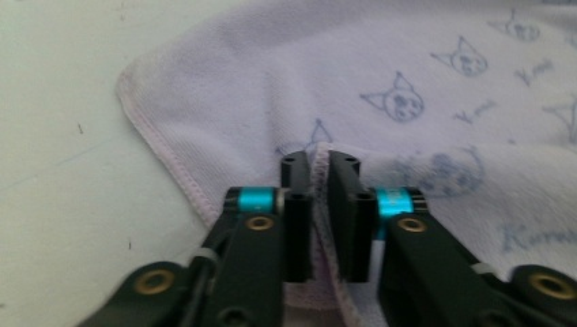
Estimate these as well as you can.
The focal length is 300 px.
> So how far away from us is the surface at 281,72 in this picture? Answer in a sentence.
It's roughly 13.4 centimeters from the lens.
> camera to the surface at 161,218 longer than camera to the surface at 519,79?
no
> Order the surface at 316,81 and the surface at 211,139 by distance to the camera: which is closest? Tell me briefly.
The surface at 211,139.
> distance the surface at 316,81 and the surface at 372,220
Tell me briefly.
8.0 centimeters
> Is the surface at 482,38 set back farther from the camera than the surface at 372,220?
yes
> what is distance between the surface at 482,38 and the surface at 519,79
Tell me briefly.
3.3 centimeters
